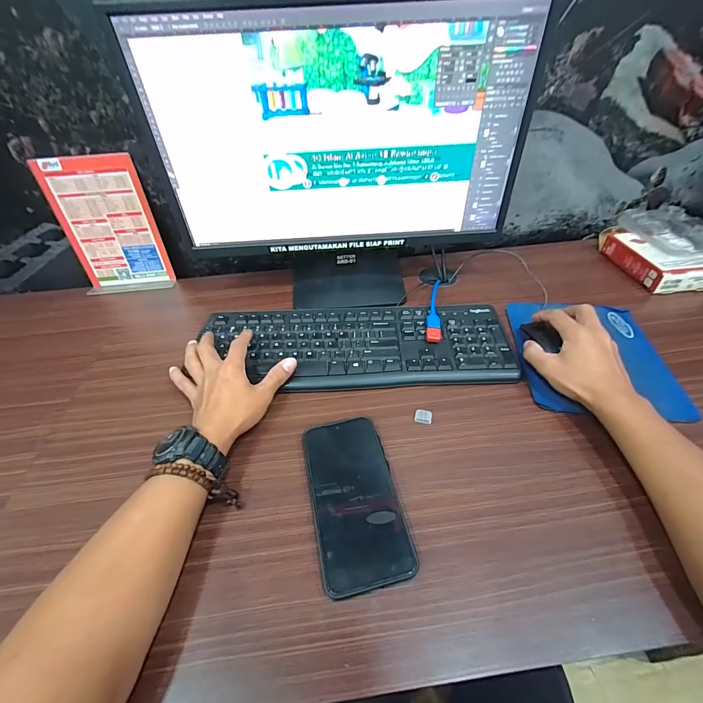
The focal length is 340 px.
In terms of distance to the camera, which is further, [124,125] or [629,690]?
[629,690]

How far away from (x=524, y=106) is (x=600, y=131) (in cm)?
26.3

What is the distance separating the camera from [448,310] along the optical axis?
0.524 meters

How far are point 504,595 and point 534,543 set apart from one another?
0.054m

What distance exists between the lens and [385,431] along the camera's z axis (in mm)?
391

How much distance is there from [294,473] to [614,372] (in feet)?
1.157

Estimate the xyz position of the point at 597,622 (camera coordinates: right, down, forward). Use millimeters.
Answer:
(188, 207, 262)

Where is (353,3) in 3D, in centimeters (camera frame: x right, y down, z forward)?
(0.2, -38.9, 38.5)

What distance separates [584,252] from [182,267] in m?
0.783

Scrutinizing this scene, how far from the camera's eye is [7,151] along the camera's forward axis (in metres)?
0.517

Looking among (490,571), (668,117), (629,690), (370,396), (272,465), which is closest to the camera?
(490,571)

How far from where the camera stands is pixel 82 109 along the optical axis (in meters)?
0.496

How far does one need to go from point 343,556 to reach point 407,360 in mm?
238

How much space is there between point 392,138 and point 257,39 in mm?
188

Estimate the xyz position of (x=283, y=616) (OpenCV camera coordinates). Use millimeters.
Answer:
(-54, 211, 275)

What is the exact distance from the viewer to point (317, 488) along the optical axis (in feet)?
1.076

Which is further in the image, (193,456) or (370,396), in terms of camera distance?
(370,396)

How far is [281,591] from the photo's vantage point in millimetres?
286

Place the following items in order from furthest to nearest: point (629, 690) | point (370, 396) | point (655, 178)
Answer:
point (629, 690) → point (655, 178) → point (370, 396)

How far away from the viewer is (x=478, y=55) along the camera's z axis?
0.408m

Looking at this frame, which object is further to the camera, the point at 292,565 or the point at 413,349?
the point at 413,349

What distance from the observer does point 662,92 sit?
1.866 ft

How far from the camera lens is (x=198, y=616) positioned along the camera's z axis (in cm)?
27.4
